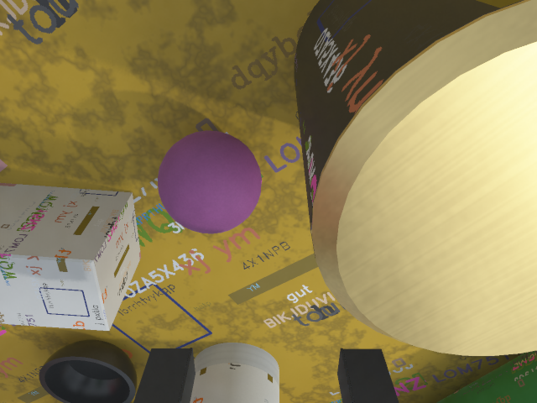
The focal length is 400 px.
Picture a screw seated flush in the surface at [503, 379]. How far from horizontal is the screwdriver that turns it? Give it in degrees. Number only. 23
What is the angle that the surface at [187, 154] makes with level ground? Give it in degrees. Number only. 64
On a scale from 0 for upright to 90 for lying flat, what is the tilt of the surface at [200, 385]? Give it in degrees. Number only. 0
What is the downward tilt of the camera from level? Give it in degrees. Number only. 56
